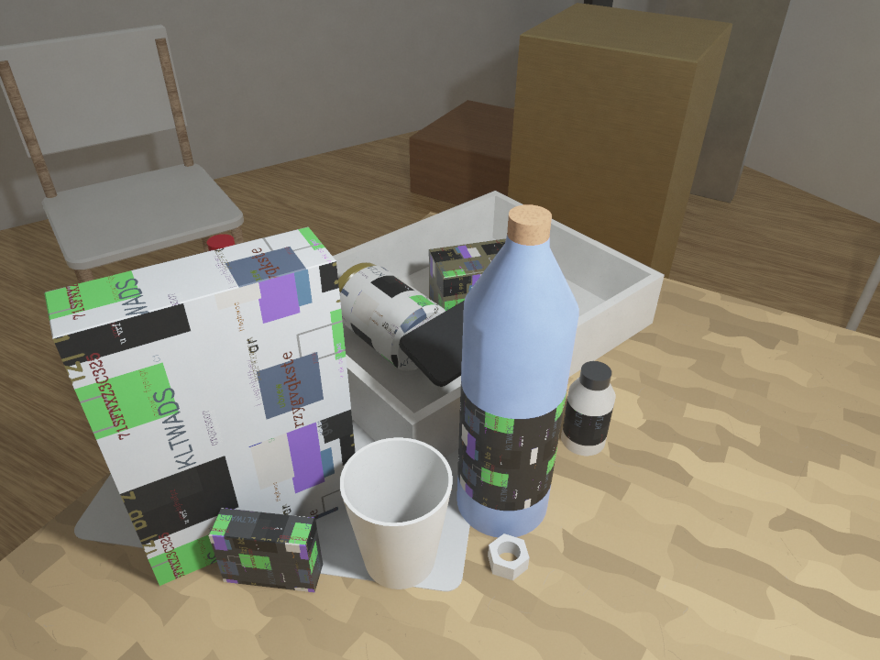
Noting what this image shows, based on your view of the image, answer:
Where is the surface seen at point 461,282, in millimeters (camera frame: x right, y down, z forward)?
(27, -58, 844)

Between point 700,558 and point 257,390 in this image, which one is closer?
point 257,390

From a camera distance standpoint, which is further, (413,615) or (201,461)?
(413,615)

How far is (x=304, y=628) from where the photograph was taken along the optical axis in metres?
0.565

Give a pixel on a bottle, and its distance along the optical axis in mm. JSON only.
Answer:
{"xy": [588, 410], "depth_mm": 676}

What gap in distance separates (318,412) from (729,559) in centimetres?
39.1

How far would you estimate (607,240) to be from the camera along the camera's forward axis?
182.4 centimetres

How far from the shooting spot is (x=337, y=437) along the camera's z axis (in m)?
0.601

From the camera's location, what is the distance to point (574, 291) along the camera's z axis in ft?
3.110

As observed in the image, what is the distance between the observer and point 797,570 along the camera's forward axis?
61.1cm

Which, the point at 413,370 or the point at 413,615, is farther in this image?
the point at 413,370

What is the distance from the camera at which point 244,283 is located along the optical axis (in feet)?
1.551

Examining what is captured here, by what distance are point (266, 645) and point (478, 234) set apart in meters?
0.655

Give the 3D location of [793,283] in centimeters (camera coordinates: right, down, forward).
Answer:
(123.7, -16.2, 240.0)

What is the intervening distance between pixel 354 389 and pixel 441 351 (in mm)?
104

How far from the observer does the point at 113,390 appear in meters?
0.466

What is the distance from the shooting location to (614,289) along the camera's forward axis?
90.8 centimetres

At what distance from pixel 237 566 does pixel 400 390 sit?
0.902 feet
